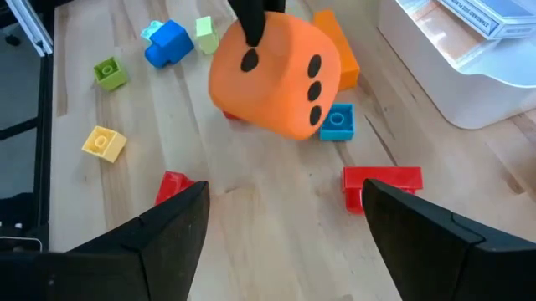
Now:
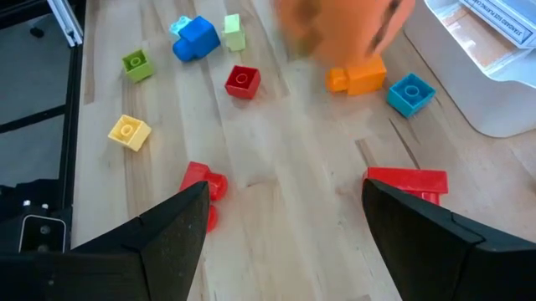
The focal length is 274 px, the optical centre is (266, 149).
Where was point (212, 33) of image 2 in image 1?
[184, 37]
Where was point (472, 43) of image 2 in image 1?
[443, 36]
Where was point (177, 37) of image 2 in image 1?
[149, 42]
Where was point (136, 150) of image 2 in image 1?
[112, 161]
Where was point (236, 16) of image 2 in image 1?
[208, 18]
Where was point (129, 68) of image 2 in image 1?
[101, 77]
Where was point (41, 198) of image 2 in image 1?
[15, 217]
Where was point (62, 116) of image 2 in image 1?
[34, 130]
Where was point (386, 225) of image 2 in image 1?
on the gripper
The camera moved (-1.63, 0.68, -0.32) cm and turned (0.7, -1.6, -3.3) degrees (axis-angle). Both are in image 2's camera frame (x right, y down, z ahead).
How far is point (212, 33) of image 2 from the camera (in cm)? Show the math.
In image 1: (184, 37)
Lens distortion: small
Corrected for the turn = (184, 37) rotated by (-0.7, 1.6, 3.3) degrees = (199, 37)
Parallax in x = 199 - 212 = -13 px
Pixels from centre = 199 - 266 = -67 px
Depth = (focal length · move right - pixels from centre · move ahead) / parallax = (274 · (-1.63) - (-67) · (-0.32)) / (-13) = (-446.62 - 21.44) / (-13) = -468.06 / (-13) = 36.0 cm
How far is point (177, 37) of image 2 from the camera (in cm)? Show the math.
In image 1: (149, 42)
Lens distortion: small
Corrected for the turn = (149, 42) rotated by (-0.7, 1.6, 3.3) degrees = (165, 41)
Parallax in x = 165 - 177 = -12 px
Pixels from centre = 165 - 266 = -101 px
Depth = (focal length · move right - pixels from centre · move ahead) / parallax = (274 · (-1.63) - (-101) · (-0.32)) / (-12) = (-446.62 - 32.32) / (-12) = -478.94 / (-12) = 39.9 cm
